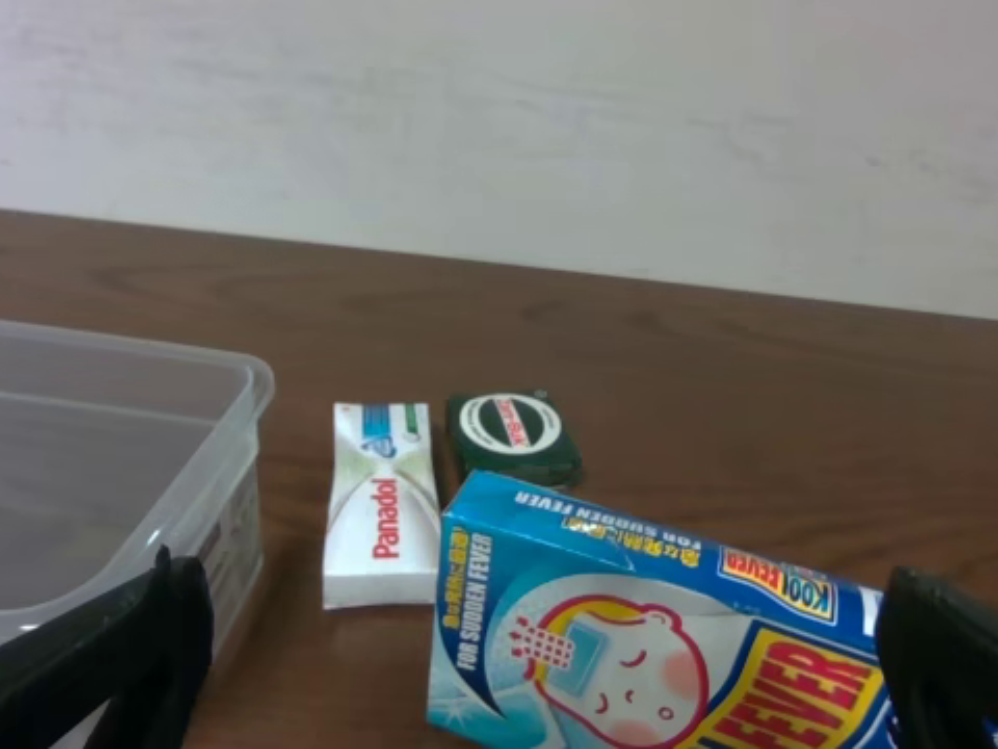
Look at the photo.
[request] You're trying to reach the container at pixel (71, 437). Move left or right?
[reply] left
[request] How far am I from the packet at pixel (379, 544), measured at the fingertips?
[reply] around 0.204 m
[request] How far should I advance the hand so its fingertips are level with the container at pixel (71, 437)?
[reply] around 0.179 m
